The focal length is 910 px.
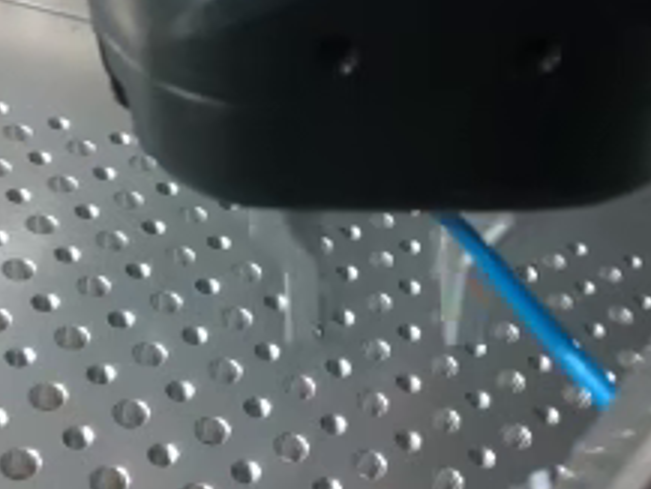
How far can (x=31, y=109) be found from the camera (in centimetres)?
30.1

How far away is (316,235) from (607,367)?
0.097 metres

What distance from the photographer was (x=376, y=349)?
0.259 meters

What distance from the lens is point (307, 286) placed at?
0.879 ft

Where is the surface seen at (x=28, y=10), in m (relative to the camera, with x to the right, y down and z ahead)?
(-0.112, -0.088, 0.347)

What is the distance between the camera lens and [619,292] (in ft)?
0.989

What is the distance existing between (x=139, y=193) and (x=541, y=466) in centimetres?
14.3

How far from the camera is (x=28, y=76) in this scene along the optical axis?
1.035 ft

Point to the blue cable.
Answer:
[535, 325]

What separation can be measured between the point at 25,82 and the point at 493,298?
0.172 metres

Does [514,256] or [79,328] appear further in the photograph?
[514,256]

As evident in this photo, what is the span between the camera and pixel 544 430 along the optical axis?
24.7 centimetres

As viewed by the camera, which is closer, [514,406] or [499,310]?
[514,406]

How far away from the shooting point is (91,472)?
0.673 feet

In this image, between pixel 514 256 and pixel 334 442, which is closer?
pixel 334 442

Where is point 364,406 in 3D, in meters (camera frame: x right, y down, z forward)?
(0.010, 0.043, 0.243)

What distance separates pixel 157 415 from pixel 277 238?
0.258ft

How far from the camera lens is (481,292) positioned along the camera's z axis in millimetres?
284
